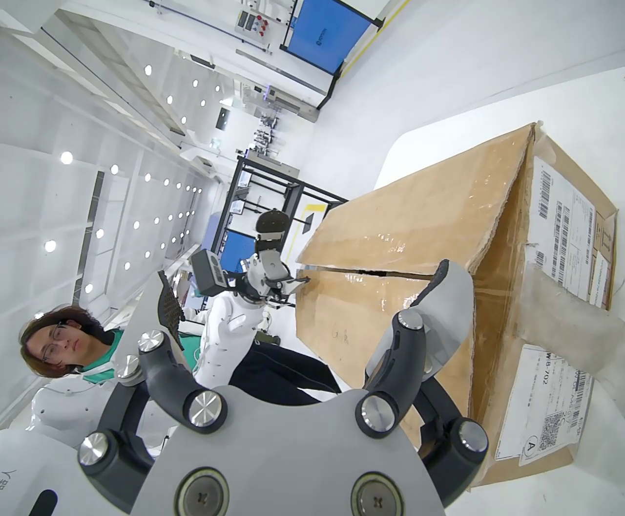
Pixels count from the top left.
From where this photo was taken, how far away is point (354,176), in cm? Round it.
232 cm
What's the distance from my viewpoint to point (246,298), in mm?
423 mm
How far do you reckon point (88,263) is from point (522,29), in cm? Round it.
631 cm
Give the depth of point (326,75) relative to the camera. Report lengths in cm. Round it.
415 cm
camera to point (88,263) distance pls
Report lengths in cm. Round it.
441 cm
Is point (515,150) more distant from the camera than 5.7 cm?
yep
